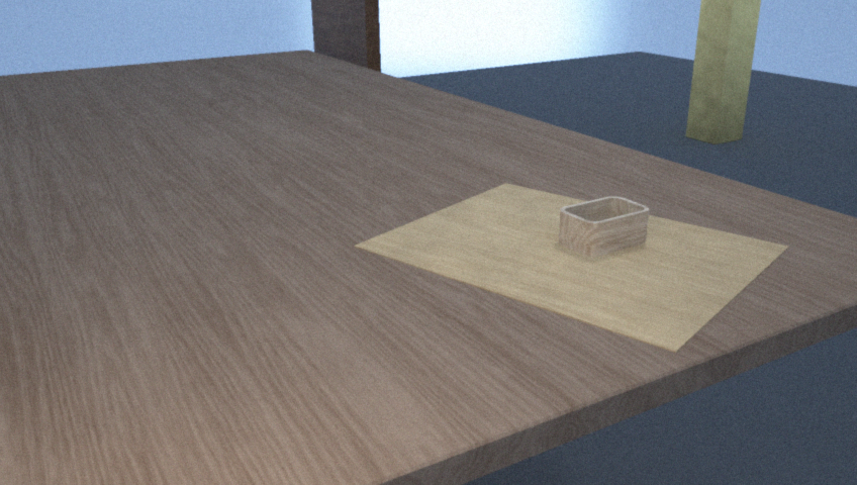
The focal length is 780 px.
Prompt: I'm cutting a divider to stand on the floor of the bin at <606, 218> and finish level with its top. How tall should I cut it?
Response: approx. 1.2 in

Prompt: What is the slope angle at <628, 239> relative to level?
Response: approx. 90 degrees

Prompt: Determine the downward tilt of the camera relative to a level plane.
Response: approx. 22 degrees

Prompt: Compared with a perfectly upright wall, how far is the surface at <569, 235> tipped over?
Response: approx. 0 degrees

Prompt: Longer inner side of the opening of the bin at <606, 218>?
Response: approx. 3.0 in

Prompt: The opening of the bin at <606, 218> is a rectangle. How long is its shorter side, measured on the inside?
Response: approx. 1.9 in

